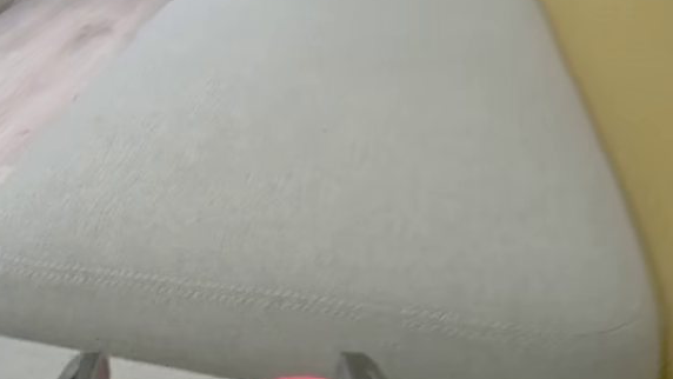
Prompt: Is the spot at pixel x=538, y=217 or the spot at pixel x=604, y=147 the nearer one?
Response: The spot at pixel x=538, y=217

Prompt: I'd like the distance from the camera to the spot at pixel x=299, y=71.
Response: About 666 mm

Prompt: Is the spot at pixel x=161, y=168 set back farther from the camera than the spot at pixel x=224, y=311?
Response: Yes

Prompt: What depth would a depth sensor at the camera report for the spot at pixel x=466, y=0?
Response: About 928 mm

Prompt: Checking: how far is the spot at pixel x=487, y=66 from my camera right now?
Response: About 731 mm

